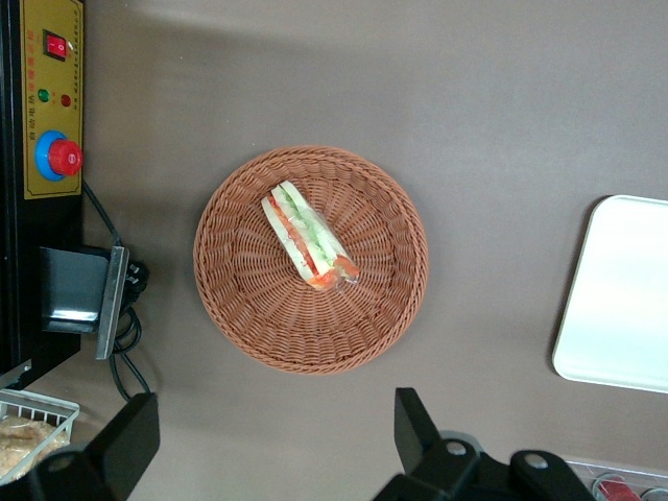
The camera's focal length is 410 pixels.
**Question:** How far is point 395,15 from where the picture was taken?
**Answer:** 49.3 centimeters

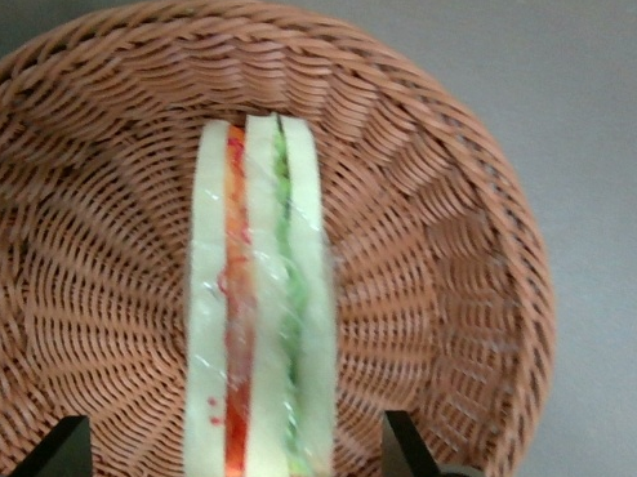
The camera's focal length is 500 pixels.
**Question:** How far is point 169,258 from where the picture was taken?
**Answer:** 25.0 centimeters

